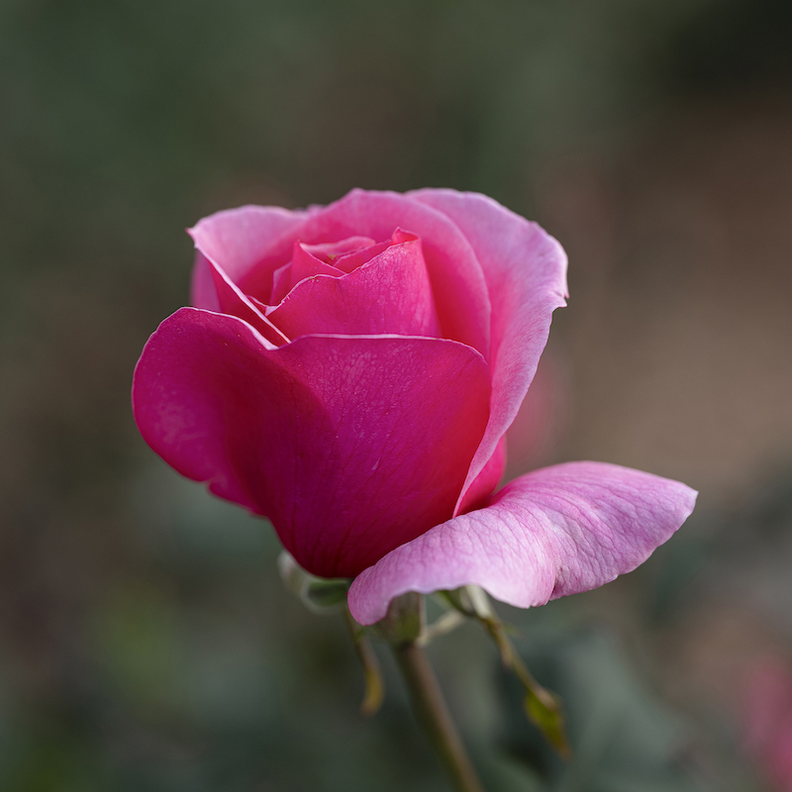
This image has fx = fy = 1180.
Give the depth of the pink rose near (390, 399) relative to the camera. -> Around 0.155 m.
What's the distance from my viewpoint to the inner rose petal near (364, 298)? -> Around 0.156 m.
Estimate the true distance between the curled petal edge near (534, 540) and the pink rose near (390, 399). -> Around 0.026 m.
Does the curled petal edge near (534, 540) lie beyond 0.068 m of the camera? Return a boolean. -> True
